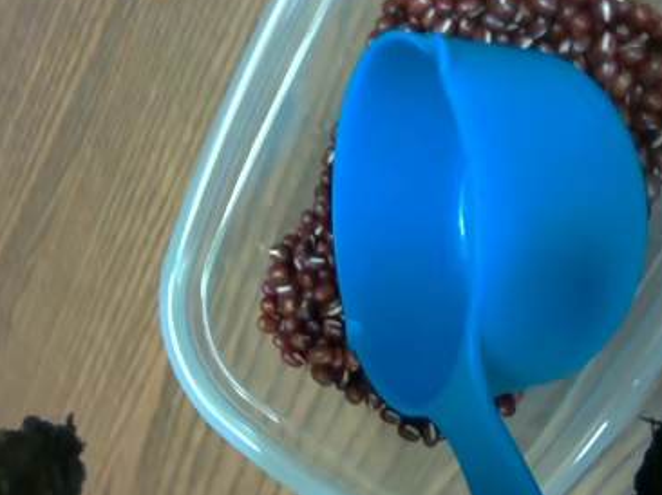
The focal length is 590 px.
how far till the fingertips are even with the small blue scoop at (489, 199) I'd say 0.027 meters.
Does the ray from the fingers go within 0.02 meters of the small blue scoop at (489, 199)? No.
